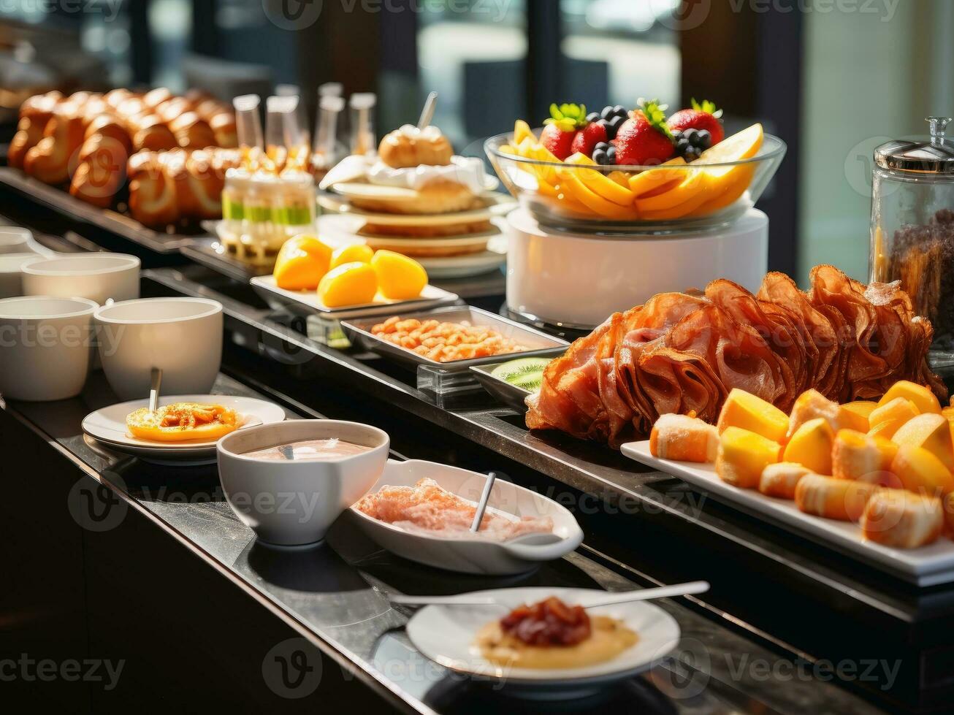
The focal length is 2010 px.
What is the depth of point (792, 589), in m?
1.24
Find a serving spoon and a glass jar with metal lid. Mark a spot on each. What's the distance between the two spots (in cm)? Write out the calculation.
Serving spoon: pixel (583, 600), depth ~ 122.1 cm
Glass jar with metal lid: pixel (927, 228), depth ~ 156.5 cm
Difference in the image plane ~ 37.2 cm
Depth difference = 156.5 - 122.1 = 34.4 cm
Straight-line distance = sqrt(difference in the image plane**2 + depth difference**2) = sqrt(37.2**2 + 34.4**2) = 50.7 cm
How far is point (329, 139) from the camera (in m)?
2.42
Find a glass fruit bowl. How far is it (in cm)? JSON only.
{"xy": [637, 186], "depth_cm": 167.4}
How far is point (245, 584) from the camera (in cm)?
135.4
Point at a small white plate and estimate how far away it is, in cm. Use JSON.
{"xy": [468, 619], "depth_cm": 122.5}
